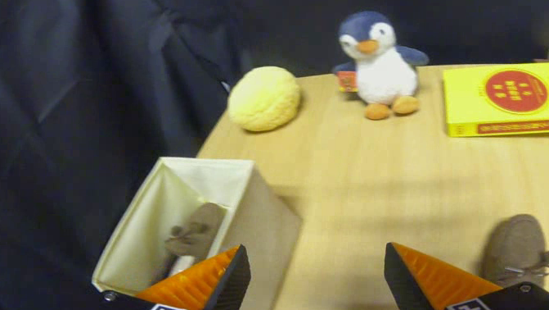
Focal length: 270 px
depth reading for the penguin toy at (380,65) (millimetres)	435
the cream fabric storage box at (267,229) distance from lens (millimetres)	328
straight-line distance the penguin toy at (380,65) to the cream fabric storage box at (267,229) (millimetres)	372
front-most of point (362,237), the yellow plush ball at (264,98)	point (362,237)
